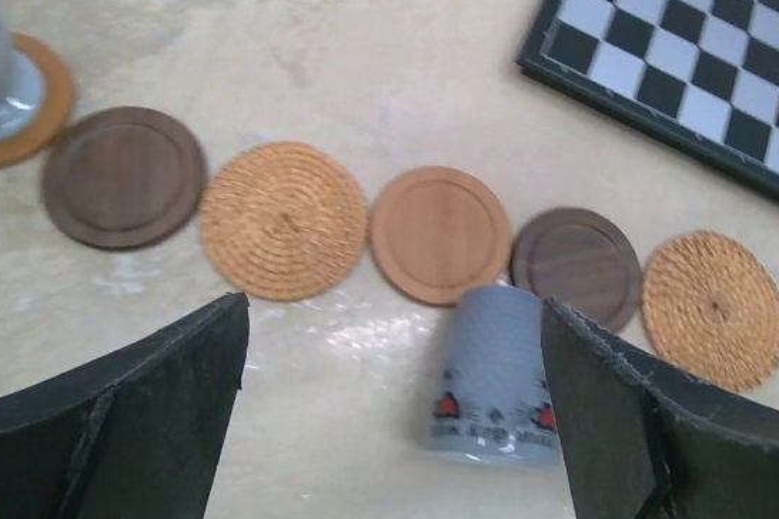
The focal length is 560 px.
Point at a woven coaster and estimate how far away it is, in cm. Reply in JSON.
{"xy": [715, 311], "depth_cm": 36.7}
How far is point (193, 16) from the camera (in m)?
0.369
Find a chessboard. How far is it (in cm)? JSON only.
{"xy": [715, 33], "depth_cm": 42.2}
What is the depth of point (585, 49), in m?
0.395
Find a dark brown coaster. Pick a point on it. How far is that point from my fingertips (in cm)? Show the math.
Where the fingertips would meet: pixel (393, 308), depth ≈ 14.8 cm
Dark brown coaster: pixel (124, 176), depth ≈ 32.3 cm
Forward = object depth − fingertip depth = 32.3 − 14.8 = 17.5 cm
Right of the fingertips ≈ -16.7 cm
Down from the fingertips ≈ -4.8 cm
Distance = √(forward² + right² + down²) = √(17.5² + (-16.7)² + (-4.8)²) = 24.7 cm
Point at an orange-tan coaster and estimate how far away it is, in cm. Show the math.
Location: (283, 211)
Edge pixels: (200, 221), (365, 221)
Size in the image = 365 − 200 = 165 px
Actual size ≈ 9.7 cm
Distance = focal length × actual size / size in the image = 560 × 9.7 / 165 = 32.9 cm
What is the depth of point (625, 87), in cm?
39.1
